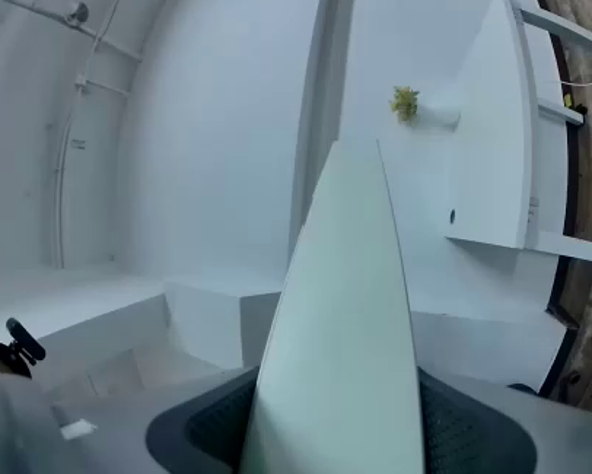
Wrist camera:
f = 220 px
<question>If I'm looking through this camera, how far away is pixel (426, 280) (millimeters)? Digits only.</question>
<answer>949</answer>
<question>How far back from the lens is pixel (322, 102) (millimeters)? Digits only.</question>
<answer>1106</answer>
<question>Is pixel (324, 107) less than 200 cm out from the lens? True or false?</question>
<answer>true</answer>
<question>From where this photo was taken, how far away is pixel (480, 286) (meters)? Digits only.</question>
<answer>0.840</answer>
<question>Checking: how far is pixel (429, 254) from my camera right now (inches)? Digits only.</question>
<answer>37.1</answer>
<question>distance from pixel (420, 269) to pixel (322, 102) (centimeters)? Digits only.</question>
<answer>101.7</answer>
